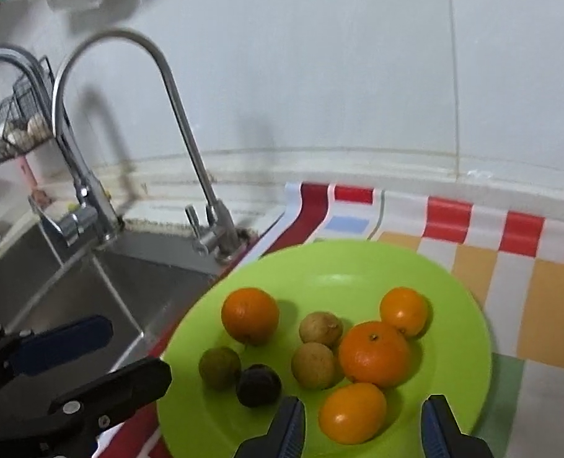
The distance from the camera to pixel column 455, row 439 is 7 cm.
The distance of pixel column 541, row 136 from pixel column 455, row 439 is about 28 cm.
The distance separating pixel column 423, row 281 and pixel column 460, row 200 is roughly 11 cm.
